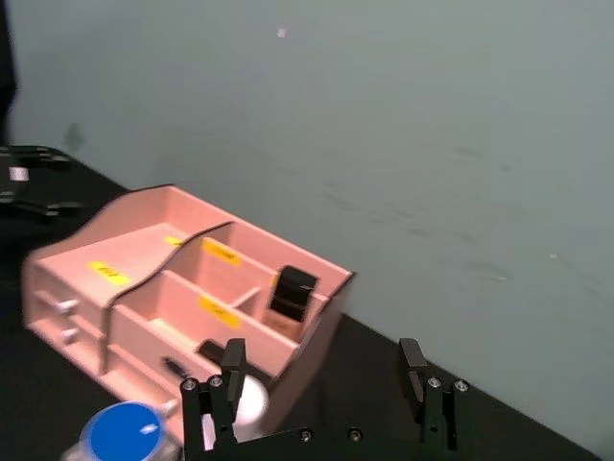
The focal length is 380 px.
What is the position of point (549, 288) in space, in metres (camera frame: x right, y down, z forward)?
(0.301, 0.071, 0.460)

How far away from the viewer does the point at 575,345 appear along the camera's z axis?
46.1cm

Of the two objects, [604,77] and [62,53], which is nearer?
[604,77]

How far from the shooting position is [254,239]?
18.13 inches

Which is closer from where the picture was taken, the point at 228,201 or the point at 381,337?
the point at 381,337

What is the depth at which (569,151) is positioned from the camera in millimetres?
418

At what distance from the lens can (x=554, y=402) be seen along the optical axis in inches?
19.25

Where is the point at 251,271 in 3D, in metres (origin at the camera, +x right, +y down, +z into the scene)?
(-0.057, 0.044, 0.407)

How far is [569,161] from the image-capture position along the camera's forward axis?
1.378 ft

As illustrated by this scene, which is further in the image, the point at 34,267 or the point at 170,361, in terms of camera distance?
the point at 34,267

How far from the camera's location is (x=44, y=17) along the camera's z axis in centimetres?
79.4

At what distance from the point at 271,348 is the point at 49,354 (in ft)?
0.761

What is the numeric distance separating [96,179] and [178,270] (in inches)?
20.12

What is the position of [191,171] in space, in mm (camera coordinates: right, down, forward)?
(-209, -110, 697)

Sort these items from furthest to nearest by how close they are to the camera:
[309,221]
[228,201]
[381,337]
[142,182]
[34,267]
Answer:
[142,182] → [228,201] → [309,221] → [381,337] → [34,267]

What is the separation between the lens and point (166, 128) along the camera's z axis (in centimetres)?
70.3

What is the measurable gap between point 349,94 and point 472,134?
172 mm

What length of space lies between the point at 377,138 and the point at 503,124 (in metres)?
0.154

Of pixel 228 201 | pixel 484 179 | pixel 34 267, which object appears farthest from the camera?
pixel 228 201

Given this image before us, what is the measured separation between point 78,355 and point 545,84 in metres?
0.575

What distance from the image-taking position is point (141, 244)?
1.492 ft

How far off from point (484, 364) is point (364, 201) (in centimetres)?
28.3

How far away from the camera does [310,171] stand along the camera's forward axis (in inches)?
22.84
